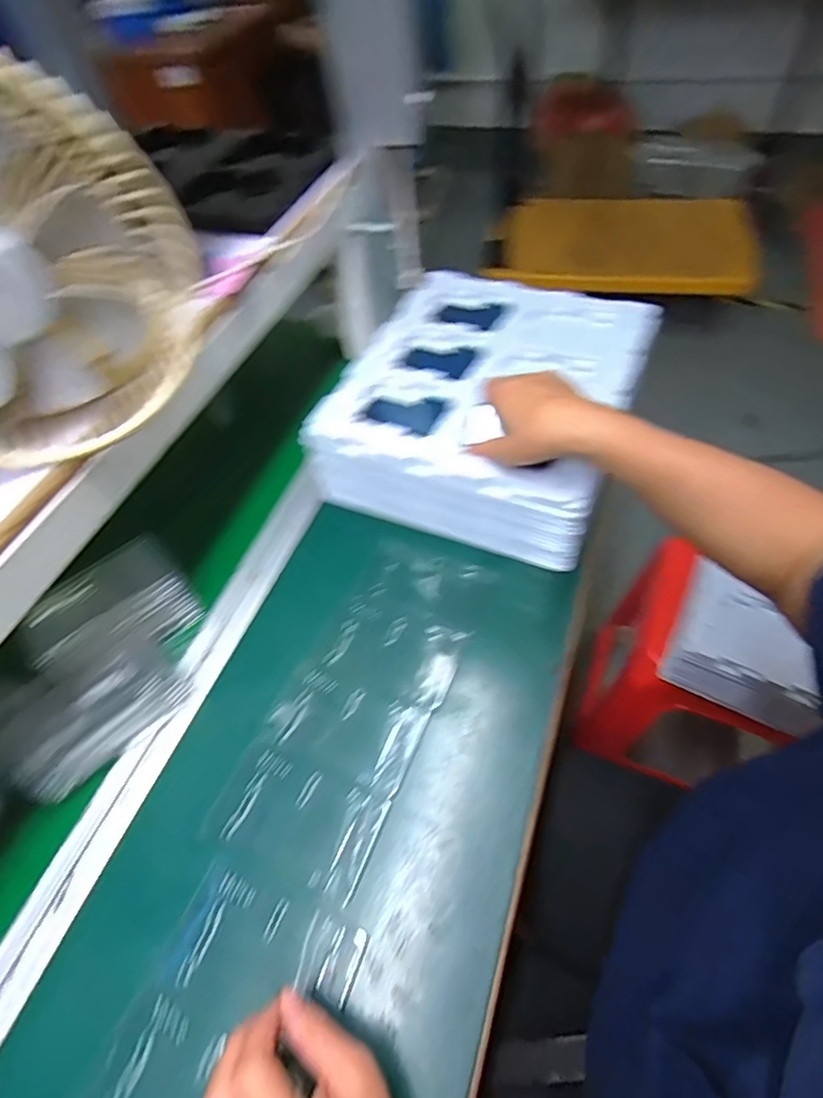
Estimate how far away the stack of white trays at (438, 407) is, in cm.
61.0
